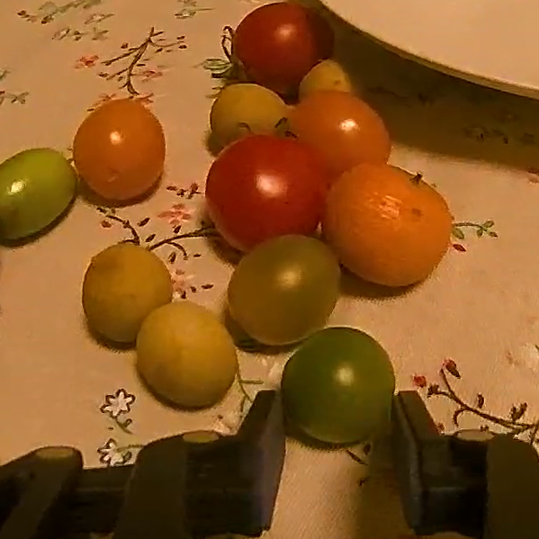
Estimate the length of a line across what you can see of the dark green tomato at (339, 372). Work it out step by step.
True size ≈ 2.9 cm
Endpoints: (331, 447), (344, 327)
Size in pixels = sqrt((344 - 331)^2 + (447 - 327)^2) = 121 px
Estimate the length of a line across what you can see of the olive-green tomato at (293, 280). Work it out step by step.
True size ≈ 3.2 cm
Endpoints: (242, 333), (327, 247)
Size in pixels = sqrt((327 - 242)^2 + (333 - 247)^2) = 121 px
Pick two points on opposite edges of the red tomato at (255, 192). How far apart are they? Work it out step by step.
True size ≈ 3.8 cm
Endpoints: (206, 205), (329, 173)
Size in pixels = sqrt((329 - 206)^2 + (205 - 173)^2) = 127 px
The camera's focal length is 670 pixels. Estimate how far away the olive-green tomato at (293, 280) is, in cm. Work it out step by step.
Depth = focal length * true size / size in pixels = 670 * 3.2 / 121 = 17.7 cm
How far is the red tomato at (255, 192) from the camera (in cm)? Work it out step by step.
Depth = focal length * true size / size in pixels = 670 * 3.8 / 127 = 20.0 cm
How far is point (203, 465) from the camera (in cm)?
9.6
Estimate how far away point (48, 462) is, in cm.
8.4
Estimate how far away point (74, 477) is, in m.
0.08
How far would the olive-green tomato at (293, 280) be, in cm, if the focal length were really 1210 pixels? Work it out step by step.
Depth = focal length * true size / size in pixels = 1210 * 3.2 / 121 = 32.0 cm
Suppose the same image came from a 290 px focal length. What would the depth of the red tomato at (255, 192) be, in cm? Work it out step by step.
Depth = focal length * true size / size in pixels = 290 * 3.8 / 127 = 8.7 cm
